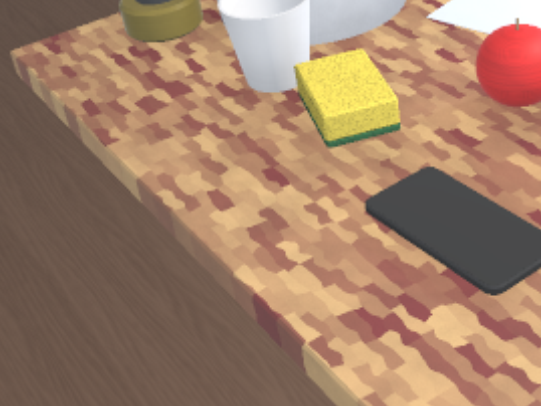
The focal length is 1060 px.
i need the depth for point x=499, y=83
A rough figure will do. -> 838 millimetres
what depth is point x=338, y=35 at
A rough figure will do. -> 1015 millimetres
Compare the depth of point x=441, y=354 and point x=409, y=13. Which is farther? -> point x=409, y=13
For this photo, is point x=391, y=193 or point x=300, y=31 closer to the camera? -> point x=391, y=193
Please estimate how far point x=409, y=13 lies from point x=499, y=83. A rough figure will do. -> 231 millimetres
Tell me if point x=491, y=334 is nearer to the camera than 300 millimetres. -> no
